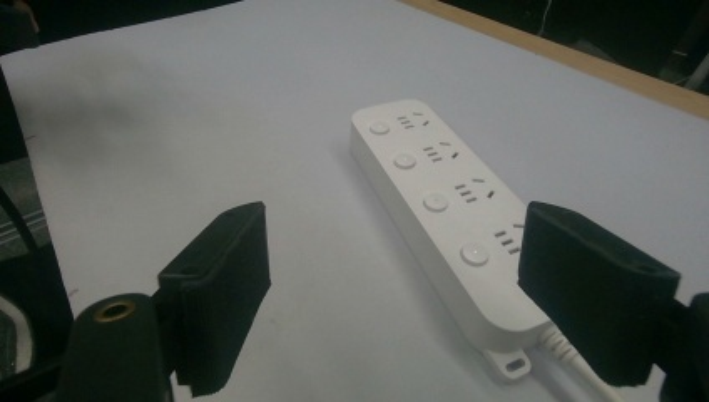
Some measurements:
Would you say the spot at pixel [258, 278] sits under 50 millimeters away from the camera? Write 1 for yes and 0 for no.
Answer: 0
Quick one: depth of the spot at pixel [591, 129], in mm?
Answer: 330 millimeters
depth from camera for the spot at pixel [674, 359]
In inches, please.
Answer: 2.4 inches
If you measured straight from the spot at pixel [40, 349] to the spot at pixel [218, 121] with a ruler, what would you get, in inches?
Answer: 8.6 inches
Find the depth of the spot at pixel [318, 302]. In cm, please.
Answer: 21.3 centimeters
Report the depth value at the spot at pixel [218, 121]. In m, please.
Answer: 0.338 meters
